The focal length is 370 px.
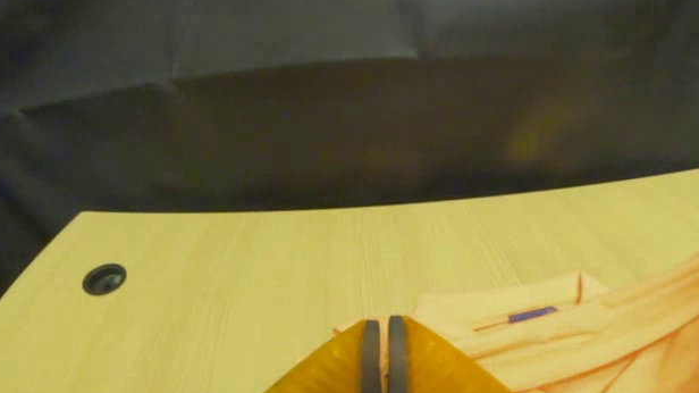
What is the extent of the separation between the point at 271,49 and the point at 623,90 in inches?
18.54

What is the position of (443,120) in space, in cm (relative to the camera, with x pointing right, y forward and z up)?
(11.1, 41.2, 10.1)

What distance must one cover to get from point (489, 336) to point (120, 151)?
0.516 meters

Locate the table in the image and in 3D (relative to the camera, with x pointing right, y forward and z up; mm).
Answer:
[200,310], at (-137, 300, -121)

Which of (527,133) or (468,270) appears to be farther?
(527,133)

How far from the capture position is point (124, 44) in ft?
1.275

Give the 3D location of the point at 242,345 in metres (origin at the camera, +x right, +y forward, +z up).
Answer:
(-0.087, 0.261, -0.137)

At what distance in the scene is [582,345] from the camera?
0.186 metres

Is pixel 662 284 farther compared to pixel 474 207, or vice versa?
pixel 474 207

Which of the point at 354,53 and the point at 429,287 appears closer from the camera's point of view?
the point at 429,287

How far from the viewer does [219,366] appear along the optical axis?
0.241 m

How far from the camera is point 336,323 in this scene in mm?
280

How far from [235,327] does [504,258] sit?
0.251 m

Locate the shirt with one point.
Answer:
(631,378)

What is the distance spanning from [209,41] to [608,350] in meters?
0.524

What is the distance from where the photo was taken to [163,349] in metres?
0.254

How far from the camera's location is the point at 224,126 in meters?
0.430

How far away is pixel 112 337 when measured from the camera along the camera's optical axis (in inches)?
10.26

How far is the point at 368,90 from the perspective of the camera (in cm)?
40.3
